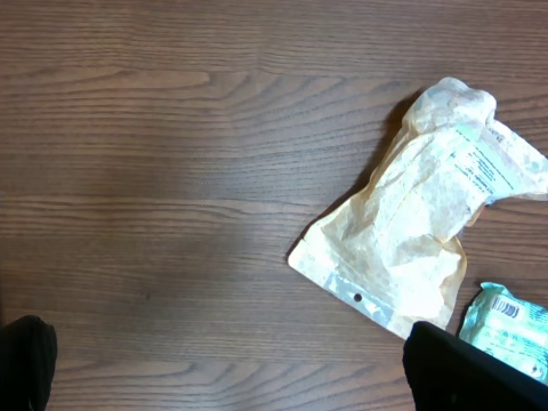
(1) Pushing the beige pouch in a straight line until it touches the teal packet located at <510, 329>: which way does the beige pouch travel in the camera's view, right or left?
Solution: Right.
(2) Relative to the beige pouch, is the camera's pointing error a leftward one?
Solution: Yes.
